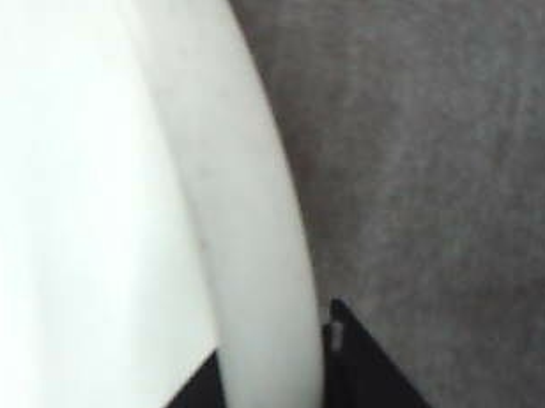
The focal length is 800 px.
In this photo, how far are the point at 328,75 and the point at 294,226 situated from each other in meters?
0.094

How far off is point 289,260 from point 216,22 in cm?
2.9

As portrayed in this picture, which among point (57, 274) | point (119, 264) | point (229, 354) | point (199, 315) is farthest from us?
point (57, 274)

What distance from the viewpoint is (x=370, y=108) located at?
0.179m

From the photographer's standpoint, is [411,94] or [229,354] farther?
[411,94]

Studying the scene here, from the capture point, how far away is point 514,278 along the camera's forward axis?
166 mm

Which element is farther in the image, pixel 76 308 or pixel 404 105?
pixel 76 308

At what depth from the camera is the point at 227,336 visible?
0.285ft

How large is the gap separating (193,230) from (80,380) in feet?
0.448

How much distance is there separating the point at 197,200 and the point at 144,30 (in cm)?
1.9

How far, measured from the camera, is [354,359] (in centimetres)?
10.7

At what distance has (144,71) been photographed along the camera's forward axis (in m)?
0.082

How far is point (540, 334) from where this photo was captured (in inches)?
6.51

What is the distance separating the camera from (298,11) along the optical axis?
0.186 metres

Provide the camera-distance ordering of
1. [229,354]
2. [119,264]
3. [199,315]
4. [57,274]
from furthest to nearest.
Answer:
[57,274] > [119,264] > [199,315] > [229,354]

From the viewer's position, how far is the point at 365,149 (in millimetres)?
181

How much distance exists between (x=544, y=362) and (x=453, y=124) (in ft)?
0.171

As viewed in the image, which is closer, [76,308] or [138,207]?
[138,207]

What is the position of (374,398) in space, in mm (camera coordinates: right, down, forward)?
(12, 23, 97)

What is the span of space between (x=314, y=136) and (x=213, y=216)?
0.342 feet

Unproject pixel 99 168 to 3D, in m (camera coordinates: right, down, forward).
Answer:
(-0.040, -0.008, 0.186)

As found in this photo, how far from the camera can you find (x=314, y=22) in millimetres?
184

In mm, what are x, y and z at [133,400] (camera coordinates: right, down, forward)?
(-32, 45, 191)
